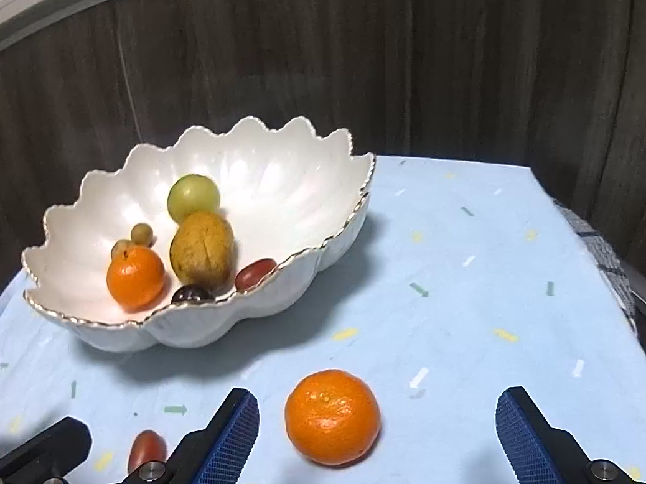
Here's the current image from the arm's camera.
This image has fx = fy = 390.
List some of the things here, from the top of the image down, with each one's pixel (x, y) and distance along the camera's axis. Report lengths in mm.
green round fruit: [191, 193], 283 mm
white scalloped bowl: [292, 195], 336 mm
yellow brown fruit: [201, 247], 242 mm
dark round fruit: [191, 293], 216 mm

